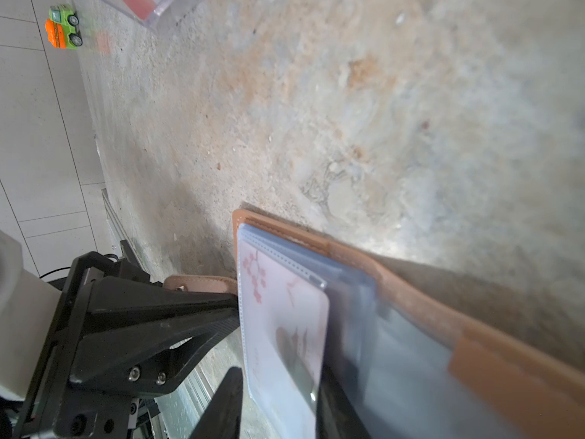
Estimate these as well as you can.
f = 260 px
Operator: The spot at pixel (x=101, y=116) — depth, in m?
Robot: About 0.384 m.
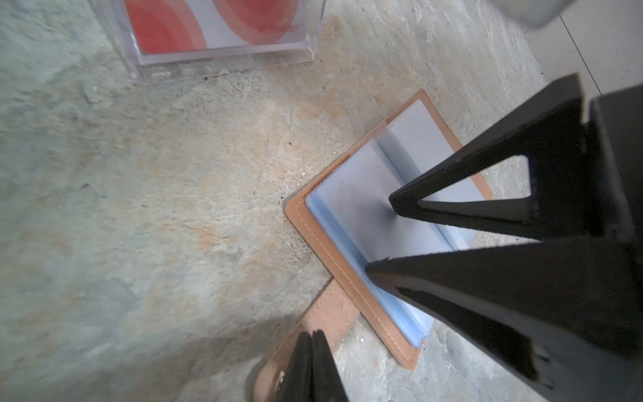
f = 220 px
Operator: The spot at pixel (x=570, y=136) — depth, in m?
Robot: About 0.073 m.
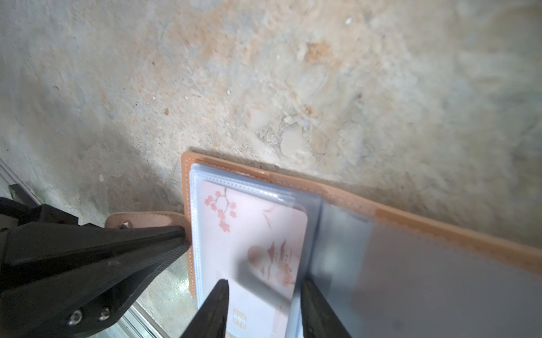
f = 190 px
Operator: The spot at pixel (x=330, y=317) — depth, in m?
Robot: About 0.068 m.
